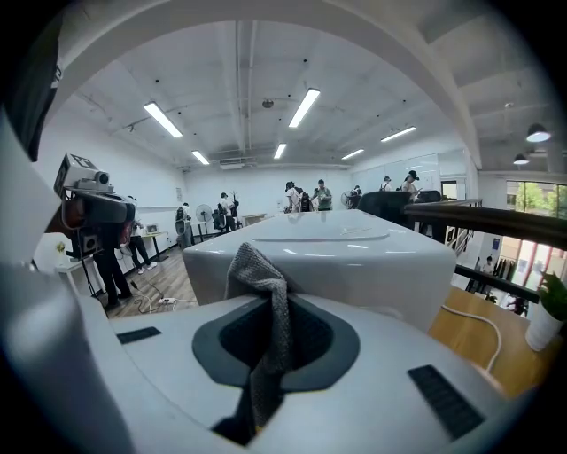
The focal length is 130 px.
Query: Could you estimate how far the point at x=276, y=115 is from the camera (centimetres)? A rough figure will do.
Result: It's 310 cm away.
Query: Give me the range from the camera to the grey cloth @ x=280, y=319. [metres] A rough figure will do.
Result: I'd say 0.09 m.
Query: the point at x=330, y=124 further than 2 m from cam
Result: yes
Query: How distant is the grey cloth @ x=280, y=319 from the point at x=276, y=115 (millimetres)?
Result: About 4333 mm apart.
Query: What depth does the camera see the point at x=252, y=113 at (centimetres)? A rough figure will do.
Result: Approximately 285 cm.
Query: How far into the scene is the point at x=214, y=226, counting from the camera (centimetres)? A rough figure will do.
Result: It's roughly 489 cm from the lens.
